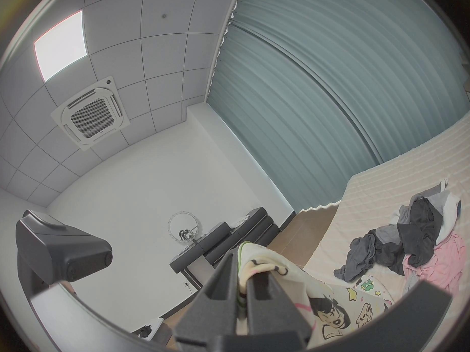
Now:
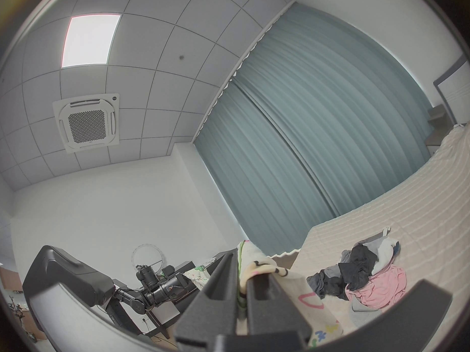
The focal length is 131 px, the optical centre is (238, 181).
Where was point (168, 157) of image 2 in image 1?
[184, 123]
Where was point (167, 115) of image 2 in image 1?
[170, 79]
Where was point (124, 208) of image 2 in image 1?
[152, 183]
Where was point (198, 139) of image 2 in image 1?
[210, 96]
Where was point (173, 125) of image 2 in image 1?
[179, 88]
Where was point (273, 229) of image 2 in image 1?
[306, 181]
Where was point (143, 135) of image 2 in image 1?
[151, 108]
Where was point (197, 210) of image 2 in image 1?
[224, 170]
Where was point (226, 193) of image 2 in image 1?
[251, 148]
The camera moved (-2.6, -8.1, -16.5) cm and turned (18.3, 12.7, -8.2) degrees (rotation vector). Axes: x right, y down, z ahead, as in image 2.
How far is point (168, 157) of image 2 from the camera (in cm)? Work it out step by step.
In image 1: (184, 123)
Lens distortion: too large to triangulate
Estimated depth: about 277.8 cm
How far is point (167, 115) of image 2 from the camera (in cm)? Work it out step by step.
In image 1: (170, 79)
Lens distortion: too large to triangulate
Estimated depth: about 192.6 cm
